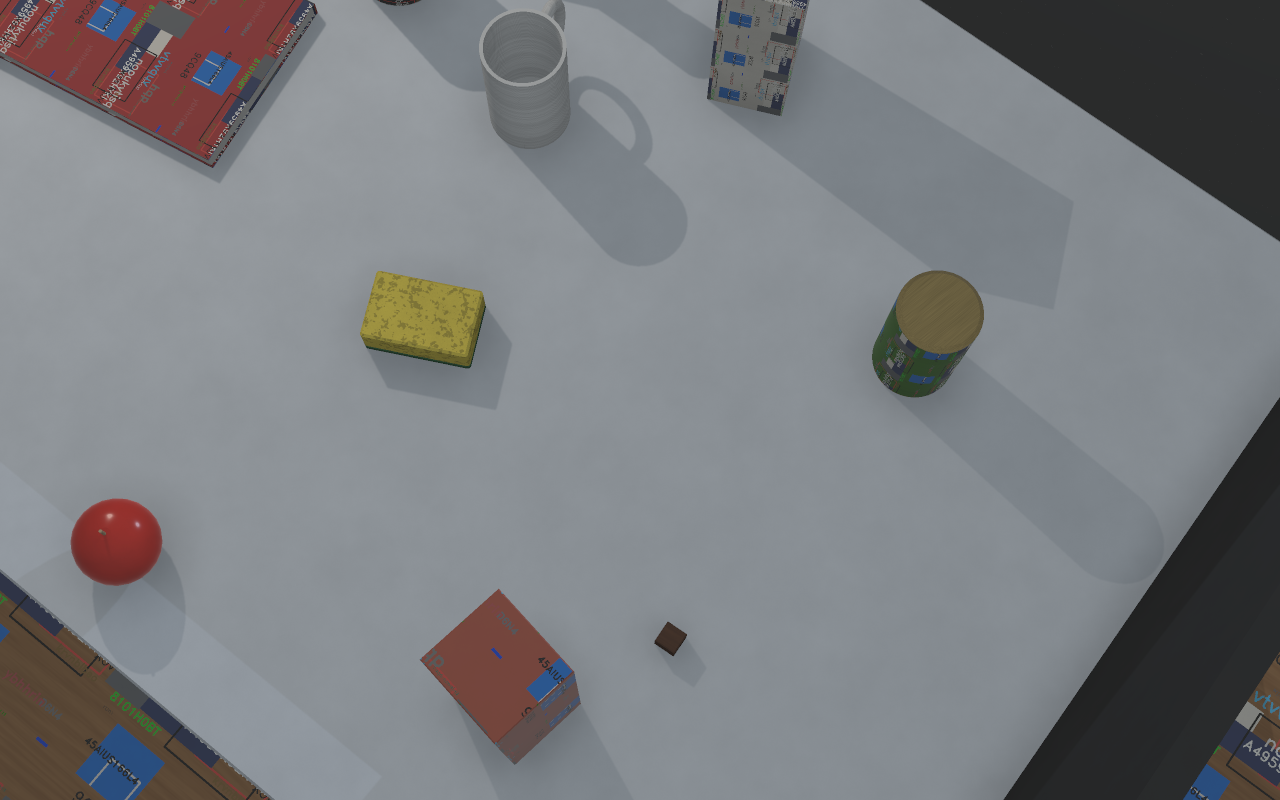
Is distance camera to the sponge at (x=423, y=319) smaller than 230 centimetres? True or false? True
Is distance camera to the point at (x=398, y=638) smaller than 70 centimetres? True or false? False
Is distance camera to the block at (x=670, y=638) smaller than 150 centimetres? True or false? True
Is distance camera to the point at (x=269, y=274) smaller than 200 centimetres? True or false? True
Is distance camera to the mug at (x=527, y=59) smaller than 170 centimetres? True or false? True
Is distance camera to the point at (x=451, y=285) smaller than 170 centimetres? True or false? True
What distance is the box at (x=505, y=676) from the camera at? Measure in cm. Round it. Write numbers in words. One hundred one centimetres
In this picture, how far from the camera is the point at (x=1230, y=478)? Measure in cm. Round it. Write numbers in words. One hundred twenty-four centimetres
